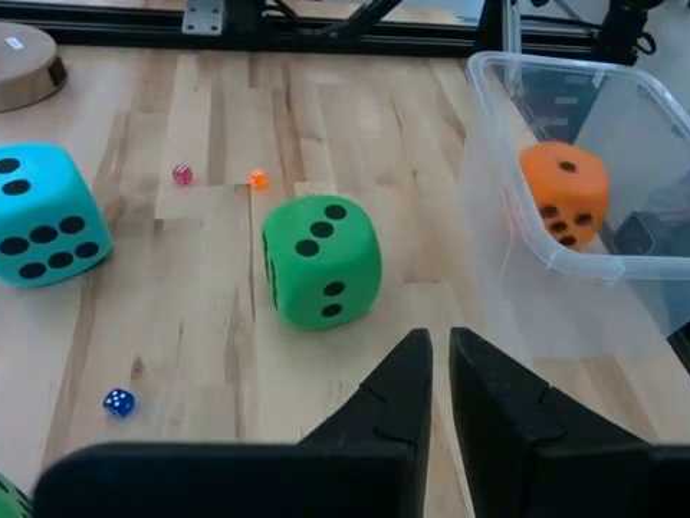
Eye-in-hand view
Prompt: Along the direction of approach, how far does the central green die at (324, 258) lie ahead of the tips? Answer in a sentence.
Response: In the gripper's forward direction, the gap from the tips to the central green die at (324, 258) measures 21.2 cm.

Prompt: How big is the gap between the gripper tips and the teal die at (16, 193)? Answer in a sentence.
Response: Distance from the claw tips to the teal die at (16, 193) is estimated at 35.7 cm.

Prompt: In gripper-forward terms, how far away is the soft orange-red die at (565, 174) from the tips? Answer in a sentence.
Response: Projected onto the approach axis, the distance from the fingertips to the soft orange-red die at (565, 174) comes to 32.9 cm.

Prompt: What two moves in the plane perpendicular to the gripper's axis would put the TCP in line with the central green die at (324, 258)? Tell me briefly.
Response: The gripper should go 6.4 cm left and 5.3 cm down.

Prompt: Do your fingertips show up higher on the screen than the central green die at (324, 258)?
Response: No.

